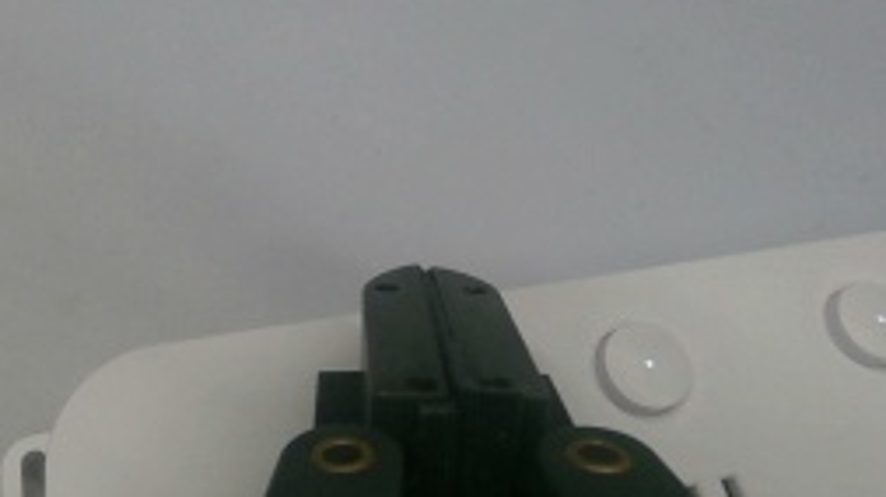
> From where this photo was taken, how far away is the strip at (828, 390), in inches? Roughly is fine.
The camera is 5 inches from the strip at (828, 390).
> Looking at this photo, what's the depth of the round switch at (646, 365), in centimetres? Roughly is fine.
12 centimetres or so.
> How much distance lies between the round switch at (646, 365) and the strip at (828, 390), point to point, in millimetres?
Looks like 31 millimetres.
